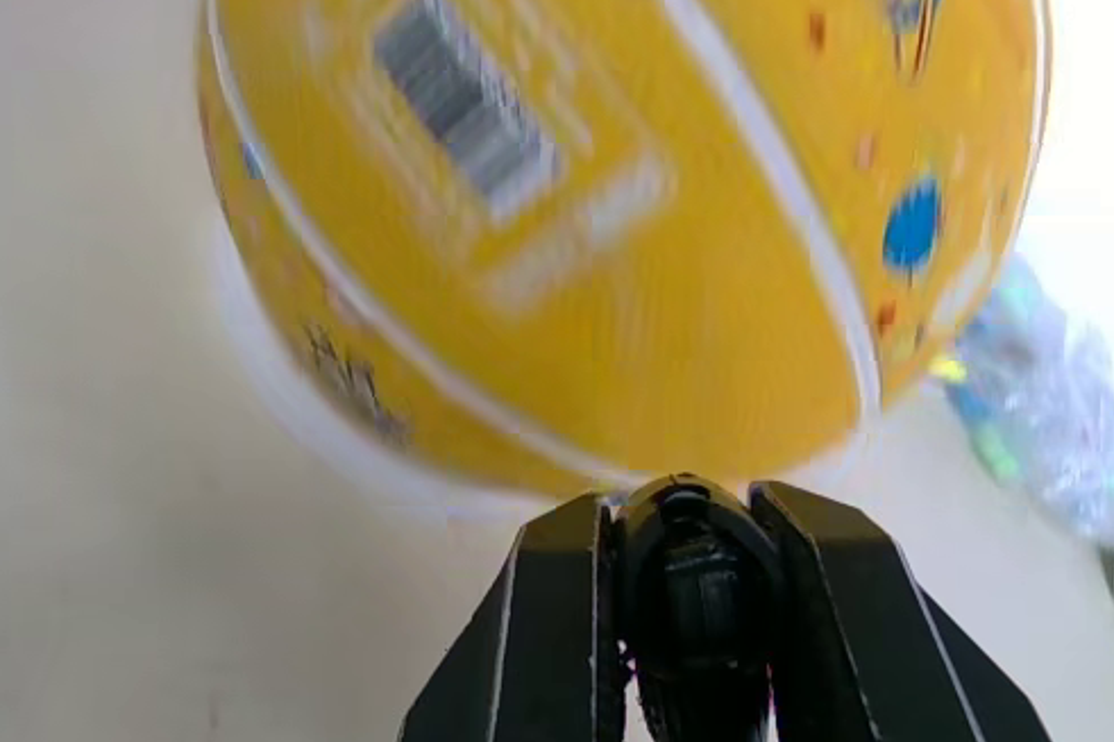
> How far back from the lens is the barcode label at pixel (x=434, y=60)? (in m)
It's about 0.117 meters away.
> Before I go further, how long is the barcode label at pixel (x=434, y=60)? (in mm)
30 millimeters.
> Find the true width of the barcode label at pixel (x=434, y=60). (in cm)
Close to 1.3 centimeters.
